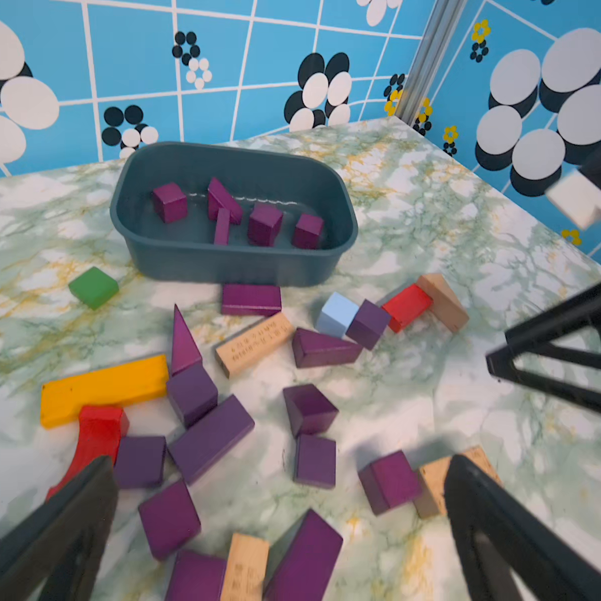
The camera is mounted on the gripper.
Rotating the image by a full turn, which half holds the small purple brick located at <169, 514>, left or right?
Left

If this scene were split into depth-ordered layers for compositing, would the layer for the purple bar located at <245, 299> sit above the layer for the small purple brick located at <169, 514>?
No

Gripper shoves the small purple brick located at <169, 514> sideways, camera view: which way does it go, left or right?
Left

